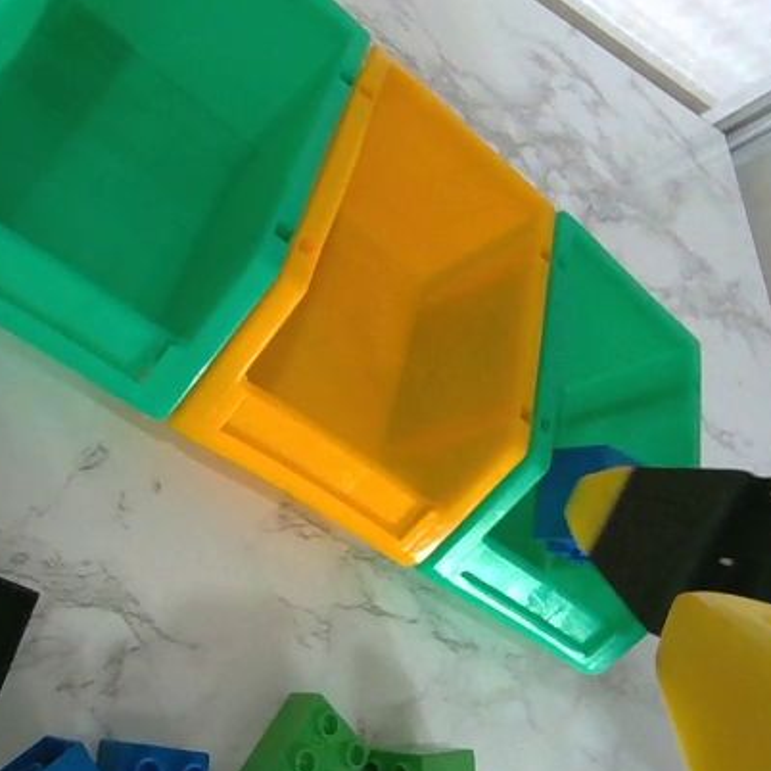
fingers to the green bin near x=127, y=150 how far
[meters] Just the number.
0.270
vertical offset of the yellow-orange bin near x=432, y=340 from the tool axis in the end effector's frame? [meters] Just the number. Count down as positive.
0.085
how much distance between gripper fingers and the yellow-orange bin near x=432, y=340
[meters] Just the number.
0.286
